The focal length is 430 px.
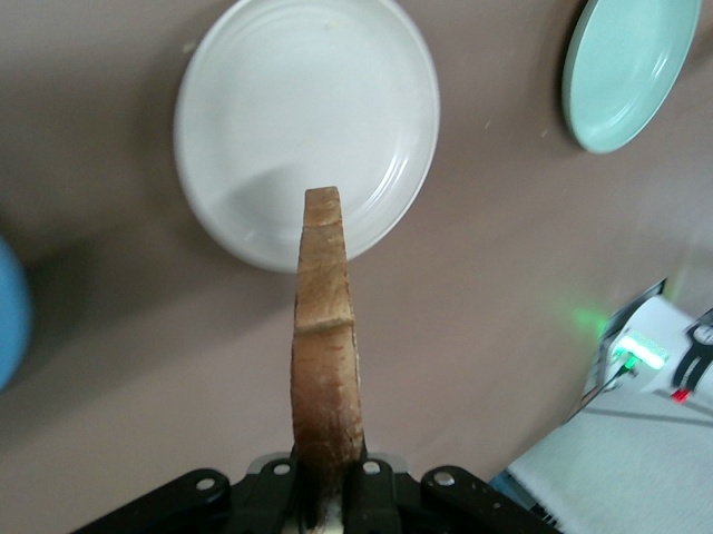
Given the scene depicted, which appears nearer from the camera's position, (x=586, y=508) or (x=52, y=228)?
(x=52, y=228)

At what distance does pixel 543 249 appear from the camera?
564mm

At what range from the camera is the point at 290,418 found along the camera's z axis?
0.450m

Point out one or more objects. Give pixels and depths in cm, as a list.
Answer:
- beige plate (257, 100): 28.7 cm
- bread slice (328, 333): 11.8 cm

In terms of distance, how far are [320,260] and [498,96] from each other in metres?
0.336

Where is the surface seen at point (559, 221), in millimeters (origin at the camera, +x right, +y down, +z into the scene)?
(258, -64, 555)

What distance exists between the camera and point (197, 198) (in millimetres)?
281

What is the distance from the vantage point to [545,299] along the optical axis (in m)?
0.627

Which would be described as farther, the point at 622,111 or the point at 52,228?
the point at 622,111

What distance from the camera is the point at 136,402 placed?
0.345 metres

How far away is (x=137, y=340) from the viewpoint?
322 mm

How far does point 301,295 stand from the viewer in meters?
0.133

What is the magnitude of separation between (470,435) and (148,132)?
639mm

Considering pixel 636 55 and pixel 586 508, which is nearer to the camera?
pixel 636 55

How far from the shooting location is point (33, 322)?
0.909ft

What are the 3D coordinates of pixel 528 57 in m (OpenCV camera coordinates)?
(0.158, -0.201, 0.402)

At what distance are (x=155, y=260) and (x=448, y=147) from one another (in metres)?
0.268

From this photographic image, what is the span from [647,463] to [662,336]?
297 millimetres
